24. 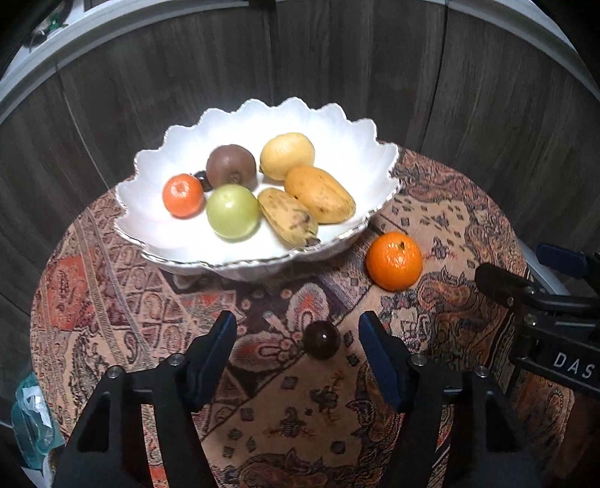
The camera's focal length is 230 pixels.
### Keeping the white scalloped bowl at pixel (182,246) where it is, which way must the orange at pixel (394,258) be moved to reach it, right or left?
left

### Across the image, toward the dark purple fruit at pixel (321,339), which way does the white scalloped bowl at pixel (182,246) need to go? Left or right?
right

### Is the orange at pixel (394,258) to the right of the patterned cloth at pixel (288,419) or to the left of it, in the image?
right

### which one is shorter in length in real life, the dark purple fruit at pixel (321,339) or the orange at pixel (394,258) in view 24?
the dark purple fruit

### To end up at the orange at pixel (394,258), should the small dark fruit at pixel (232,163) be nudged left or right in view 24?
right

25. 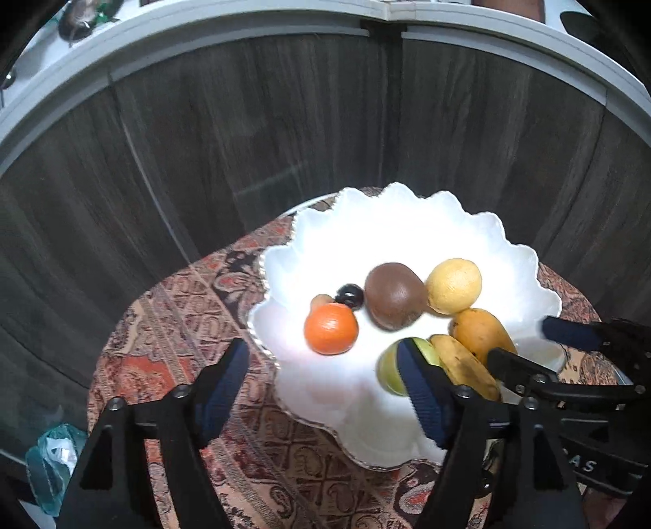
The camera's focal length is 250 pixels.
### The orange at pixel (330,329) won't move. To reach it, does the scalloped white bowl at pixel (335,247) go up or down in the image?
down

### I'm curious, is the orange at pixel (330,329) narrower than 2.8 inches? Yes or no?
yes

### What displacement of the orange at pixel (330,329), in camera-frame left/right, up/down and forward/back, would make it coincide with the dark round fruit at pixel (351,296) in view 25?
right: 0.8 inches, then up: 0.9 inches, then forward: 1.4 inches

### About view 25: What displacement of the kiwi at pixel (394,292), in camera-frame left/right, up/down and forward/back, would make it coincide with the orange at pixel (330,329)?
left: 2.0 inches, then down: 1.1 inches, then back: 0.1 inches

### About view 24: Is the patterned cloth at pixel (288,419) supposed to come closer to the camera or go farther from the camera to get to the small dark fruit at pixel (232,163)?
farther

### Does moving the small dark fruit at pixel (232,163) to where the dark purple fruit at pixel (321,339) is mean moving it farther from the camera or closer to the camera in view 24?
closer

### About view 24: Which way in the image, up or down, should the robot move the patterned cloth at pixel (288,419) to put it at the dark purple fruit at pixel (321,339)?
up

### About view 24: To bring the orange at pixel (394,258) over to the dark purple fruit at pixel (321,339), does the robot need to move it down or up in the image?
down

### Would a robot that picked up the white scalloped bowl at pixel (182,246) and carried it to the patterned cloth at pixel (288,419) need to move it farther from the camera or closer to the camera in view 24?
closer

